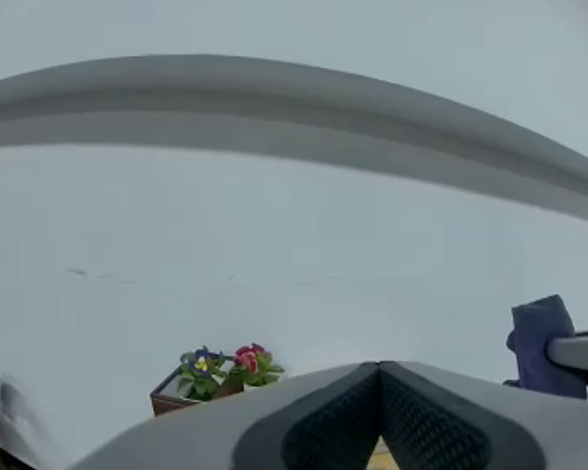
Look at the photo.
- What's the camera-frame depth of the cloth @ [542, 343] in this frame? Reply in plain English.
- About 17 centimeters from the camera.
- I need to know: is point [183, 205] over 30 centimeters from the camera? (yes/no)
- Yes
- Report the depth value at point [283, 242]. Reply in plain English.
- About 63 centimeters.
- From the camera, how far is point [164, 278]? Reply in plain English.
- Looks like 64 centimeters.
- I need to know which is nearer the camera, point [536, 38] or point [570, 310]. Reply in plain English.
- Should be point [536, 38].
